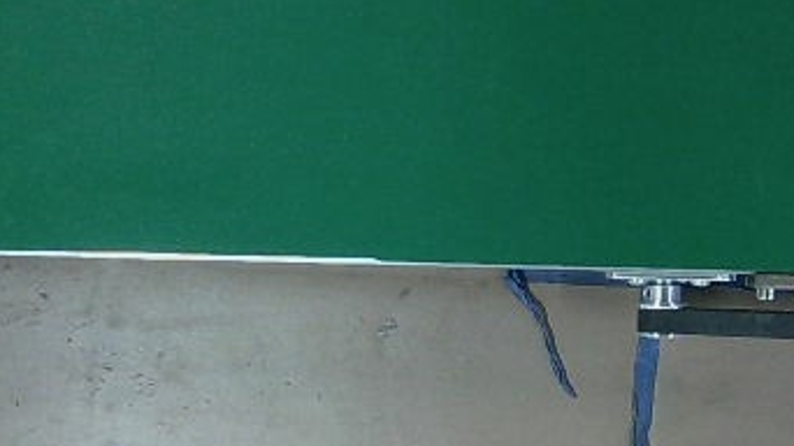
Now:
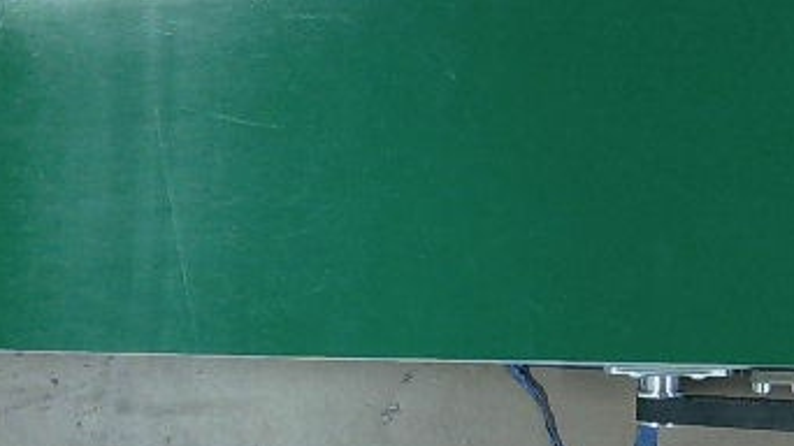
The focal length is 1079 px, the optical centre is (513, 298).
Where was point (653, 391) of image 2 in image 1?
[655, 302]
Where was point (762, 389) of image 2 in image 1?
[766, 295]
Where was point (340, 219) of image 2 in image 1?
[335, 117]
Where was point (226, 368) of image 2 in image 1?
[219, 282]
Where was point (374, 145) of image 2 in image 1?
[371, 41]
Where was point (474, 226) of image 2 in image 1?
[473, 125]
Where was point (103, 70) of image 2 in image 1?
out of view
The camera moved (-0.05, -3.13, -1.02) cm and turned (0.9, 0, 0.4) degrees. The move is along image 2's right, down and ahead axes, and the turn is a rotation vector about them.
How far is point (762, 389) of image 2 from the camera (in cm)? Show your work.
In image 1: (766, 295)
Lens distortion: small
Without the rotation = (766, 295) rotated by (-0.9, 0, -0.4) degrees = (766, 310)
Disparity in y = 310 − 389 = -79 px
Pixels from centre = 310 − 298 = 12 px
Depth = (focal length × move down − pixels from centre × move ahead) ÷ disparity = (1079 × (-3.13) − 12 × (-1.02)) ÷ (-79) = (-3377.27 − (-12.24)) ÷ (-79) = -3365.03 ÷ (-79) = 42.6 cm
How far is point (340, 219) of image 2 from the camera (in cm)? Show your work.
In image 1: (335, 117)
Lens distortion: small
Without the rotation = (335, 117) rotated by (-0.9, 0, -0.4) degrees = (334, 136)
Disparity in y = 136 − 219 = -83 px
Pixels from centre = 136 − 298 = -162 px
Depth = (focal length × move down − pixels from centre × move ahead) ÷ disparity = (1079 × (-3.13) − (-162) × (-1.02)) ÷ (-83) = (-3377.27 − 165.24) ÷ (-83) = -3542.51 ÷ (-83) = 42.7 cm
